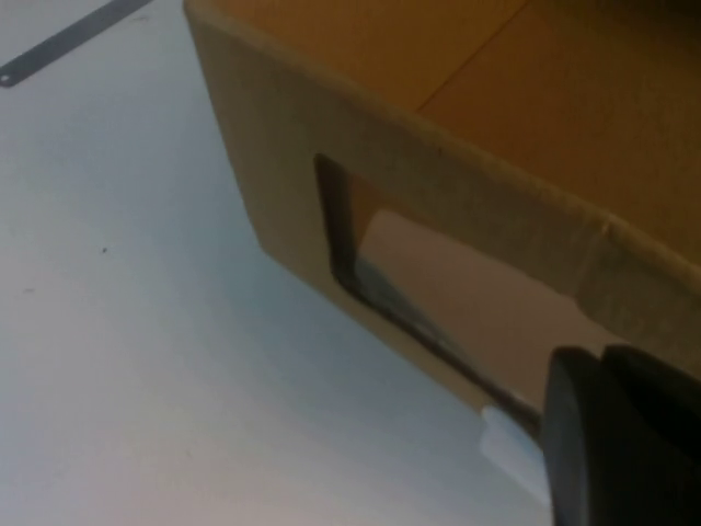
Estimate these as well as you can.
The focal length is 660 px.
Q: Is the spot at pixel 85,163 more remote from the camera than the spot at pixel 122,347?
A: yes
Q: How far is the spot at pixel 110,402 away from the spot at pixel 209,202?
A: ~6.7in
Q: Can you tell me which is farther away, the spot at pixel 229,400 or the spot at pixel 209,202?
A: the spot at pixel 209,202
Q: Say the depth of the spot at pixel 110,402.
A: ~15.0in
Q: How far is the spot at pixel 195,478 from me, looking through this camera?
A: ~13.9in
